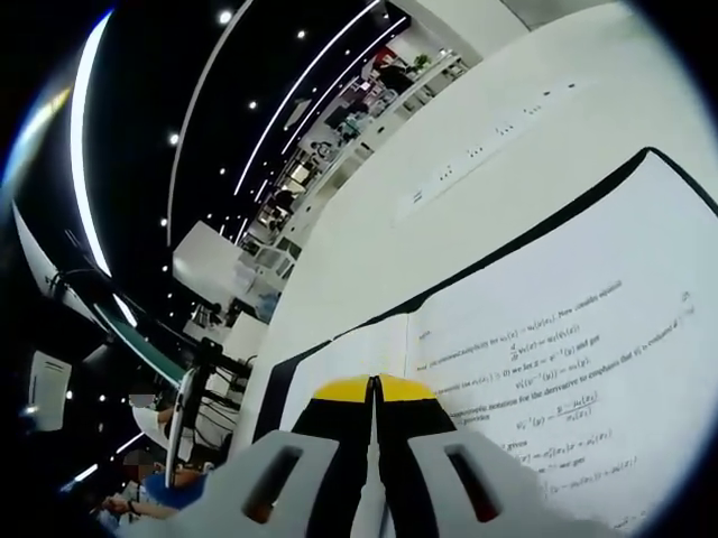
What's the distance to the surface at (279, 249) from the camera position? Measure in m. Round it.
3.0 meters
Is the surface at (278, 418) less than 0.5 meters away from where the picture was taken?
yes
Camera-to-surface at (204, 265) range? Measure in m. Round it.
3.6 meters
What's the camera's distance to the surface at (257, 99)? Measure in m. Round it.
3.1 meters
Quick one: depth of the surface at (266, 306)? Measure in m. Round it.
3.7 meters
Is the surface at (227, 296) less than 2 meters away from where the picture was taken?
no
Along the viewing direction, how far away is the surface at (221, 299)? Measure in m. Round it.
4.0 meters
